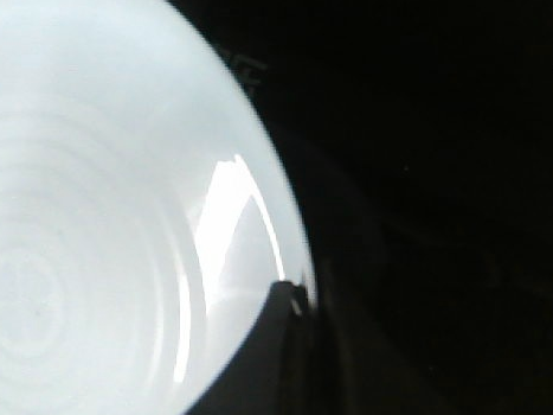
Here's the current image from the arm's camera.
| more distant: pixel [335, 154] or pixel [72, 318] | pixel [335, 154] |
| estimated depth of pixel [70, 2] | 13.5 cm |
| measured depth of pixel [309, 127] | 19.6 cm |
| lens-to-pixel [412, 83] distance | 18.9 cm |
